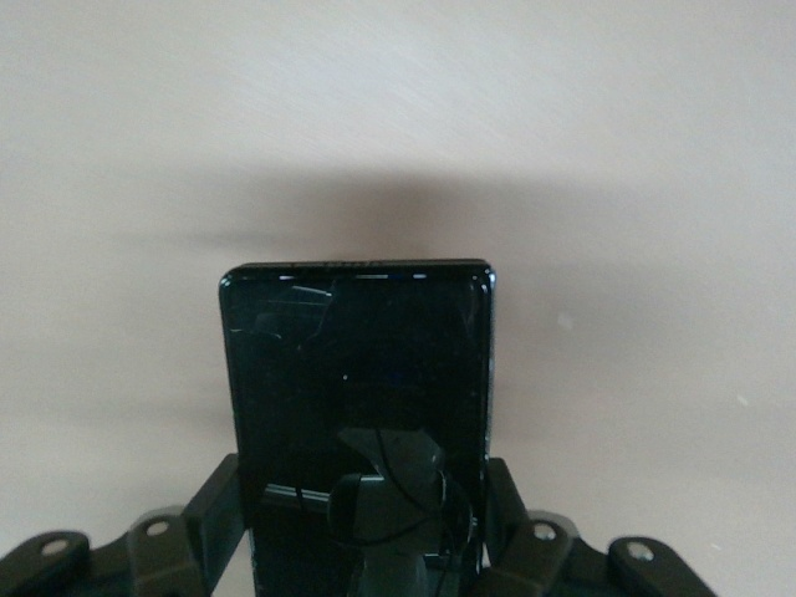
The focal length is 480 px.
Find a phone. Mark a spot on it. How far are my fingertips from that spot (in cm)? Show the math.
Where the fingertips would meet: at (369, 475), depth ≈ 16.4 cm
Phone: at (361, 361), depth ≈ 13.3 cm
Forward = object depth - fingertip depth = 13.3 - 16.4 = -3.1 cm
Right of the fingertips ≈ 0.0 cm
Down from the fingertips ≈ -4.3 cm
Straight-line distance = √(forward² + right² + down²) = √((-3.1)² + 0.0² + (-4.3)²) = 5.3 cm
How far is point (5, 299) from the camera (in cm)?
20.0
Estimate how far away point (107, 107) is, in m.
0.177
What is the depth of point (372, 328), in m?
0.130
